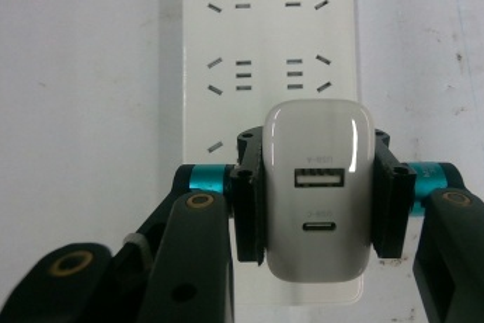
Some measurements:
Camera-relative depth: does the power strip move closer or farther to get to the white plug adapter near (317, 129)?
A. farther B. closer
B. closer
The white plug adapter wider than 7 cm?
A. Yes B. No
B. No
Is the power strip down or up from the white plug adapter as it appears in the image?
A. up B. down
A. up
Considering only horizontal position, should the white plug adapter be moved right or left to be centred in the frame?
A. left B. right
A. left
